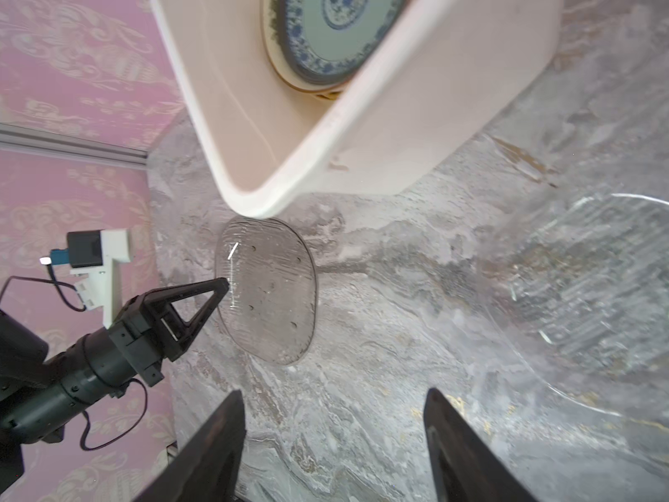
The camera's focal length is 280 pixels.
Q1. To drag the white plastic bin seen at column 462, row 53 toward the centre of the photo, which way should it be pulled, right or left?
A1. left

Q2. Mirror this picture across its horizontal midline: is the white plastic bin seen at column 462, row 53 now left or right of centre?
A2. right

